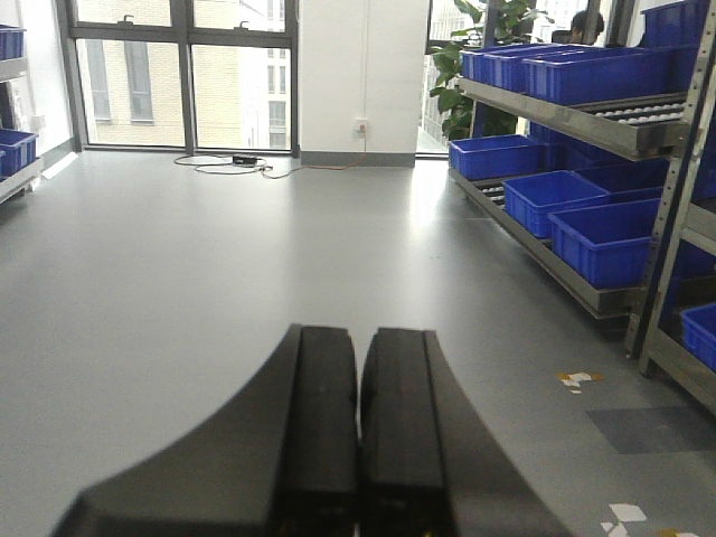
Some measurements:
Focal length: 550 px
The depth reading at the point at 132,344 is 1.77 m.
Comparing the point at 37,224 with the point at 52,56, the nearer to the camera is the point at 37,224.
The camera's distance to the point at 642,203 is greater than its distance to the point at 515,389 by 0.45 m.
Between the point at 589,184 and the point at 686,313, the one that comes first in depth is the point at 686,313.
